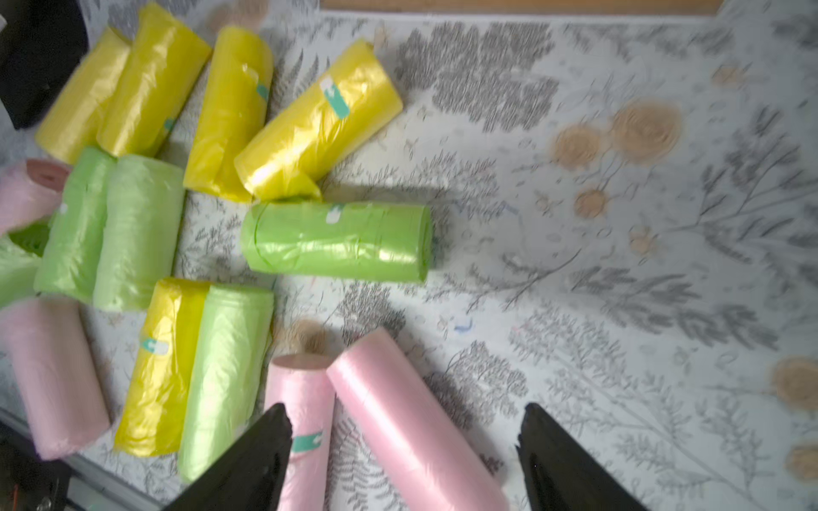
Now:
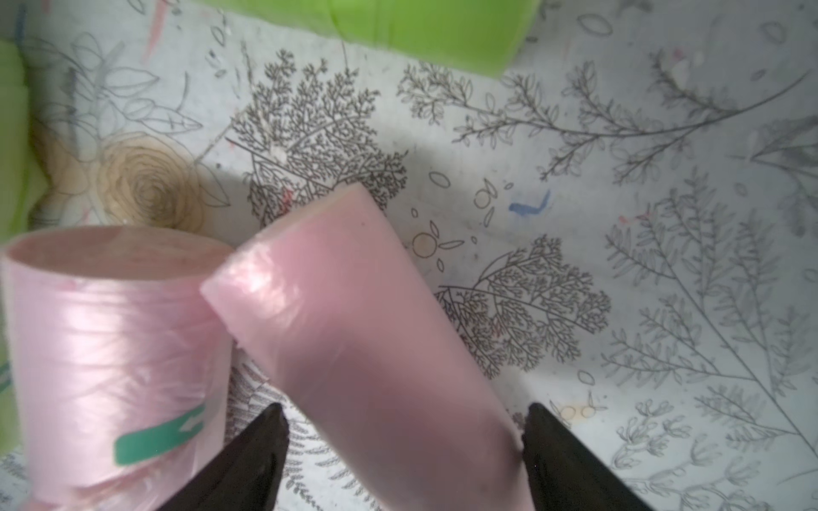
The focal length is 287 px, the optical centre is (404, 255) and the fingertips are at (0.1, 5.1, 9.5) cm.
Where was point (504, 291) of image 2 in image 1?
[462, 373]
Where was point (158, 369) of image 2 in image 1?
[309, 408]
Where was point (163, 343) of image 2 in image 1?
[312, 396]
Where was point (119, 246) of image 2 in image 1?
[297, 360]
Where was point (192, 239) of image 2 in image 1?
[320, 356]
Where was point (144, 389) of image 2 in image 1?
[304, 416]
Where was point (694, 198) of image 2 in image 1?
[549, 313]
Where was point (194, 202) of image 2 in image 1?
[321, 341]
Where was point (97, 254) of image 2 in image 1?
[292, 362]
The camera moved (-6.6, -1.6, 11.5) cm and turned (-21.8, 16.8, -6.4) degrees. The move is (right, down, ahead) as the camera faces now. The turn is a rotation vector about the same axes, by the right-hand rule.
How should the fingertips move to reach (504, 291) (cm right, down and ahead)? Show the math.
Same point in image 1: (462, 373)
Lens distortion: small
With the camera's turn undone = (462, 373) rotated by (21.8, -16.8, 6.4) degrees = (369, 257)
Shift in x = 369 - 504 = -135 px
Pixels from centre = 369 - 404 = -35 px
Depth = (focal length * move right - pixels from centre * move ahead) / shift = (287 * (-6.6) - (-35) * 11.5) / (-135) = (-1894.2 - (-402.5)) / (-135) = -1491.7 / (-135) = 11.0 cm
Right of the camera = (x - centre x) * depth / focal length = (504 - 404) * 11.0 / 287 = 3.8 cm
Down from the camera = (y - centre y) * depth / focal length = (291 - 255) * 11.0 / 287 = 1.4 cm
Offset = (right, down, depth) - fingertips = (3.8, 1.4, 11.0) - (0.1, 5.1, 9.5) = (3.7, -3.7, 1.5) cm
Between the fingers? no
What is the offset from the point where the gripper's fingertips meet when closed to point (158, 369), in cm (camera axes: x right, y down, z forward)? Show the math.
Same point in image 1: (309, 408)
Lens distortion: small, but non-square pixels can throw off triangulation
Depth ~ 7.6 cm
Right of the camera ~ -6.6 cm
Down from the camera ~ 2.8 cm
Offset = (right, down, depth) - fingertips = (-6.6, 2.8, 7.6) - (0.1, 5.1, 9.5) = (-6.7, -2.3, -1.9) cm
Between the fingers? no
